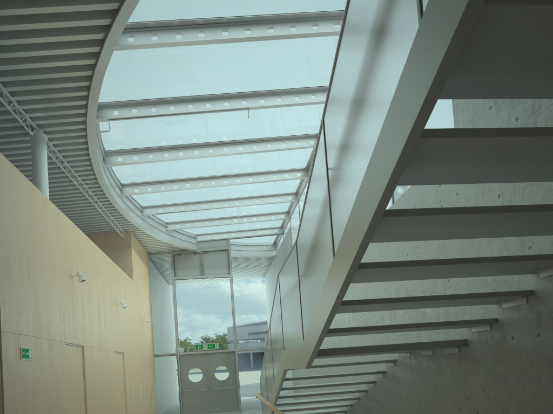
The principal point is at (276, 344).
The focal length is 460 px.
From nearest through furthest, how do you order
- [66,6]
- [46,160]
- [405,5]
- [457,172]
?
[405,5] → [457,172] → [66,6] → [46,160]

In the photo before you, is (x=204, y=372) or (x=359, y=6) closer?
(x=359, y=6)

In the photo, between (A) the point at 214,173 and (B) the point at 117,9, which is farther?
(A) the point at 214,173

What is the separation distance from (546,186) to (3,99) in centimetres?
659

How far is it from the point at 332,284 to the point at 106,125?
6.90 m

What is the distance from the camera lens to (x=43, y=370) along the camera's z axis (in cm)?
606

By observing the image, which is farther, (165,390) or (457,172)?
(165,390)

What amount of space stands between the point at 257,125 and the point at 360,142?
7.19m

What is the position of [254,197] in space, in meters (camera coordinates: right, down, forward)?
(-0.61, -4.10, 12.81)

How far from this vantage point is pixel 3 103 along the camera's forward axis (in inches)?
231

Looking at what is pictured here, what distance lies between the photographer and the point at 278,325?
20.9ft

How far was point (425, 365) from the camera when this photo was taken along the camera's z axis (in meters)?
5.35

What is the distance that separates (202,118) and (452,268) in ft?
22.4

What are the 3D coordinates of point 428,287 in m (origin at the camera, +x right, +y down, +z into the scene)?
(1.70, -0.64, 5.13)

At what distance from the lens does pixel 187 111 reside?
7577mm

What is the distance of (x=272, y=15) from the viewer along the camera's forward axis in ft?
19.5

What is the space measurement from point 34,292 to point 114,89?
3.47 metres

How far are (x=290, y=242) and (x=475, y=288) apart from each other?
10874mm

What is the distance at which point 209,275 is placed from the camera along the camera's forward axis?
52.6ft

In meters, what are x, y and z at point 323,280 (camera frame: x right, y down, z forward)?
(0.35, -0.48, 3.42)

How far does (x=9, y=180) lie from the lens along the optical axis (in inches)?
214

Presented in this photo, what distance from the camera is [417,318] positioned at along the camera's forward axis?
5469 millimetres

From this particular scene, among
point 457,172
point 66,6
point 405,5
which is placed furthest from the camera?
point 66,6
